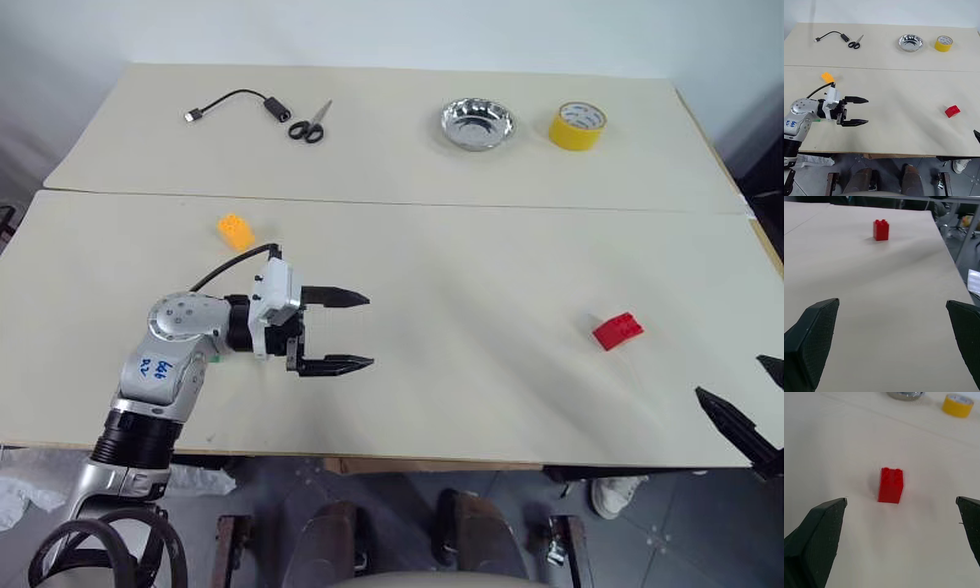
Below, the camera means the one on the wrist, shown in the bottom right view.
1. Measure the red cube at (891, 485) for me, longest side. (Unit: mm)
About 46 mm
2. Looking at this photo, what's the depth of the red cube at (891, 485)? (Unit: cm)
About 19.9 cm
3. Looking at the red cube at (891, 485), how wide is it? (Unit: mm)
About 29 mm
